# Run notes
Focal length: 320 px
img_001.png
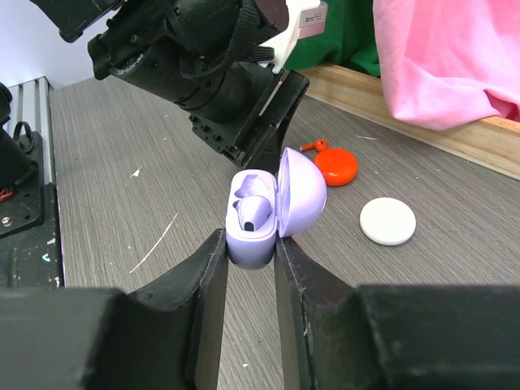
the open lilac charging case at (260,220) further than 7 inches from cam No
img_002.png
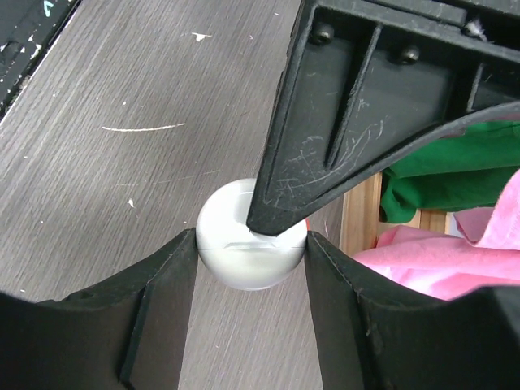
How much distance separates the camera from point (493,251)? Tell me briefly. Looks like 10.6 inches.
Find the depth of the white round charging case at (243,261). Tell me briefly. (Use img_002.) Approximately 5.1 inches.
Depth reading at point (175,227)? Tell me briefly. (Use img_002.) Around 12.7 inches.
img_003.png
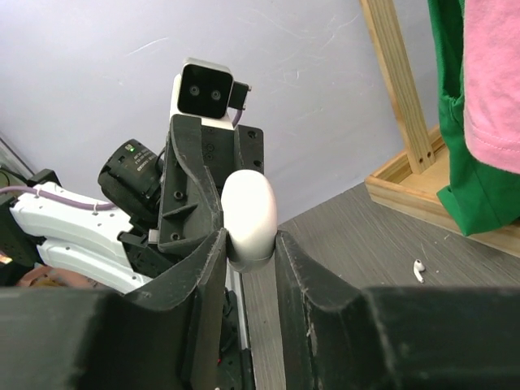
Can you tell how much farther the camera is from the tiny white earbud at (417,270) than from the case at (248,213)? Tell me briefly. 12.1 inches farther.
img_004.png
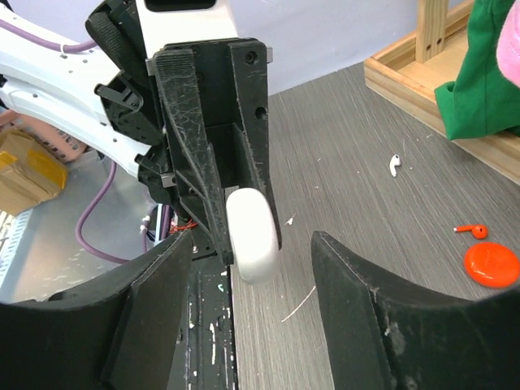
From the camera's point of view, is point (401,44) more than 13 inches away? Yes
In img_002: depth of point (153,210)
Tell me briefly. About 12.2 inches from the camera.
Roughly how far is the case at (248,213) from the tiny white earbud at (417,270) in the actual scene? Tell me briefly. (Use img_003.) ~15.5 inches
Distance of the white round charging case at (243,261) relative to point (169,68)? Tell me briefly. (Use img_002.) Straight line: 10.2 inches.
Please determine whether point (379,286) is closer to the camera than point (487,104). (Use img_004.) Yes
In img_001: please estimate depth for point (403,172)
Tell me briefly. Point (403,172) sits about 13.8 inches away.
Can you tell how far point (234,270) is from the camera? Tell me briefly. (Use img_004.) Depth: 17.9 inches.
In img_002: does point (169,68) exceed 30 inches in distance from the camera No
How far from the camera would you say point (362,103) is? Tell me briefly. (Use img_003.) That's 26.6 inches.
